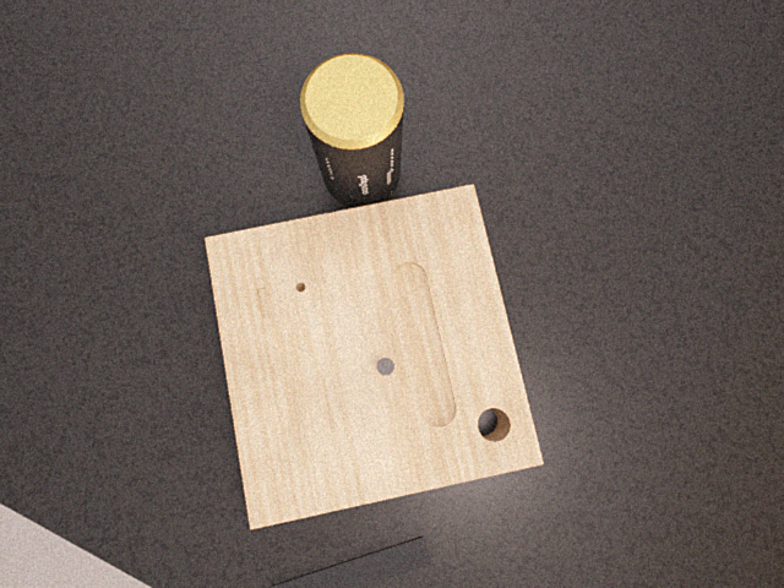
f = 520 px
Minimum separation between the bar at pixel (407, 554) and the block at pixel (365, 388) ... 4 centimetres
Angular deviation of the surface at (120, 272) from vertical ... 90°
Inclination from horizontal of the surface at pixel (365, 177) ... 90°
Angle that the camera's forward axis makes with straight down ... 10°
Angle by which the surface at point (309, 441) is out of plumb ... 90°
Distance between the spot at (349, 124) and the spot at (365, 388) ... 18 centimetres
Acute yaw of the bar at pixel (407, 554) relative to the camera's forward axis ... 71°
